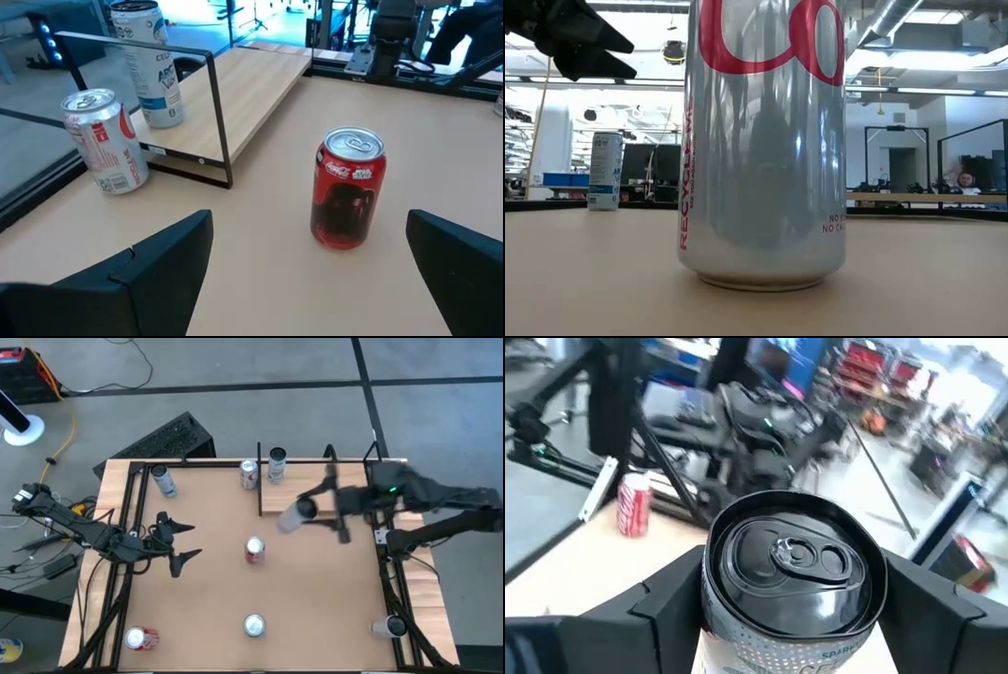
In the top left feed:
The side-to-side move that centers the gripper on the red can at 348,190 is 1.9in to the right.
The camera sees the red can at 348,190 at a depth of 10.9in.
